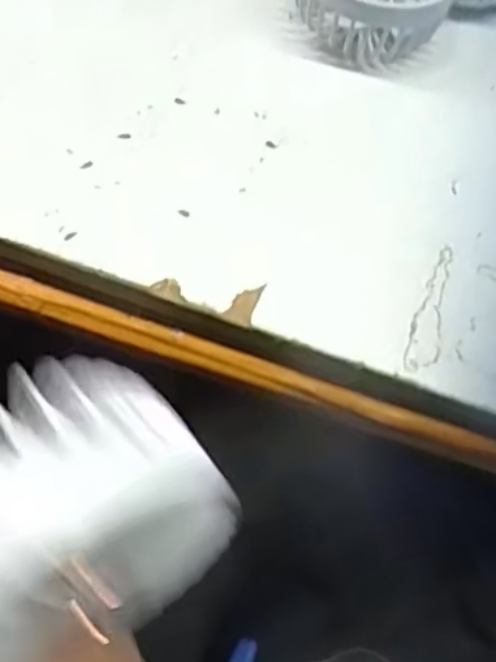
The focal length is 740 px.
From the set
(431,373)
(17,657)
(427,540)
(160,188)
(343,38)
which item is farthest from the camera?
(427,540)

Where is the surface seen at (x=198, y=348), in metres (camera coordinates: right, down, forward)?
(-0.024, 0.008, 0.360)

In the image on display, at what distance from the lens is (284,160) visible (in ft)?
1.279

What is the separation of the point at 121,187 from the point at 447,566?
1.719 feet

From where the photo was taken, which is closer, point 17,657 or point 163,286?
point 17,657

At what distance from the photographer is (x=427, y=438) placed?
0.354 metres

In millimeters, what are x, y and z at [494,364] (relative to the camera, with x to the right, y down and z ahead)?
(112, 15, 339)

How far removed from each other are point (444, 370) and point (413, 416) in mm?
27

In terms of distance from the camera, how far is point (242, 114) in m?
0.403

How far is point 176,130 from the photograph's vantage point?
15.54 inches

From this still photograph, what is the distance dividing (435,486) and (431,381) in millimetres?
423

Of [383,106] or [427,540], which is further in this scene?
[427,540]

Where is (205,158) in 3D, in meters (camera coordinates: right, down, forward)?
(-0.023, -0.091, 0.387)

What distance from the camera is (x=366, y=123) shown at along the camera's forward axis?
403 millimetres

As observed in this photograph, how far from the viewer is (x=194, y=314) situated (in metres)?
0.350

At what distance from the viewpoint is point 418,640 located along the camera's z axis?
690 millimetres

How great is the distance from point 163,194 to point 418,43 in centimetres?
18.1

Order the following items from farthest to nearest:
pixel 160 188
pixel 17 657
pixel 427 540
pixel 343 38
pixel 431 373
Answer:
pixel 427 540 → pixel 343 38 → pixel 160 188 → pixel 431 373 → pixel 17 657

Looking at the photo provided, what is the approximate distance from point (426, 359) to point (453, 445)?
1.79 inches

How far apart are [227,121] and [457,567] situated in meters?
0.515

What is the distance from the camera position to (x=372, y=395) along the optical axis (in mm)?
346

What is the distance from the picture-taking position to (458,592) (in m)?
0.718
